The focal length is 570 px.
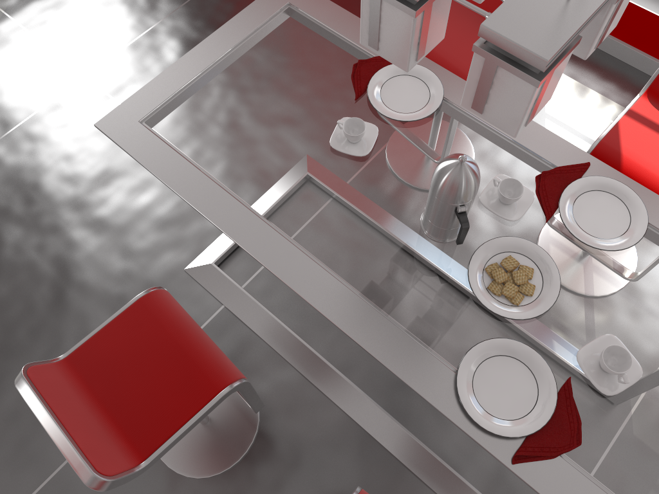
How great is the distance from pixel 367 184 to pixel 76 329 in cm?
156

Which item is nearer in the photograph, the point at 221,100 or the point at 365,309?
the point at 365,309

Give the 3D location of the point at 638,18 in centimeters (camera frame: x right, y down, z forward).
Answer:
(150, -111, 277)

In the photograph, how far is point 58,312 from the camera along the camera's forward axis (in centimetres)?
243

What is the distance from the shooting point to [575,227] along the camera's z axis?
4.62 feet

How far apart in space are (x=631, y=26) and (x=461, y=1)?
2561 mm

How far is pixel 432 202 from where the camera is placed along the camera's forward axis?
1.30 metres

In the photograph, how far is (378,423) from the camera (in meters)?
2.16

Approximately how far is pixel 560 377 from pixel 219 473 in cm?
137

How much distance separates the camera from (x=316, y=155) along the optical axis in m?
1.54

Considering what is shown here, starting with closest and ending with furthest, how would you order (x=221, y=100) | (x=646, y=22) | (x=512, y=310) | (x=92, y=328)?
(x=512, y=310) → (x=221, y=100) → (x=92, y=328) → (x=646, y=22)

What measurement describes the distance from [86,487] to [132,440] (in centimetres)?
85

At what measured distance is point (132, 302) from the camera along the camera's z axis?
1642 mm

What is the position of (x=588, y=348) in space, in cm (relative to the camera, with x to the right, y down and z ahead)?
(58, 23, 127)

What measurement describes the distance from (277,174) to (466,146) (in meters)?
0.52

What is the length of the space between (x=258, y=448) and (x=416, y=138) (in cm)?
132

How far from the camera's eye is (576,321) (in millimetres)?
1310

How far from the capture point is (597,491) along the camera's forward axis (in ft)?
3.77

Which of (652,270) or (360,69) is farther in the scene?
(360,69)

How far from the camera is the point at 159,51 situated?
309 cm

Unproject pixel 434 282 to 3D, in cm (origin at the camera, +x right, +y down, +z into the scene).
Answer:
(25, 8, 136)

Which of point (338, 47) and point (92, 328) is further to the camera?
point (92, 328)

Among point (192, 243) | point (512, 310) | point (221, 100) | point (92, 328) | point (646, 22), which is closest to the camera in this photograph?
point (512, 310)
